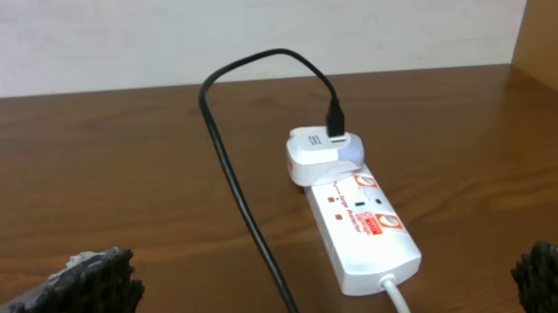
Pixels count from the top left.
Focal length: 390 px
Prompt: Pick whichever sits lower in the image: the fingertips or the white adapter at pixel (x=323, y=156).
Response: In the image, the fingertips appear lower than the white adapter at pixel (x=323, y=156).

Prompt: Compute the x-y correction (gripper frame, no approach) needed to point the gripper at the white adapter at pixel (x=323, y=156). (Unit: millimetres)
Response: The alignment correction needed for the white adapter at pixel (x=323, y=156) in the gripper frame is 3 millimetres to the right and 86 millimetres down.

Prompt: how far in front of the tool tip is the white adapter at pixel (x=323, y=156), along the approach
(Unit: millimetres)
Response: The fingertips would draw level with the white adapter at pixel (x=323, y=156) after a forward move of 240 millimetres.

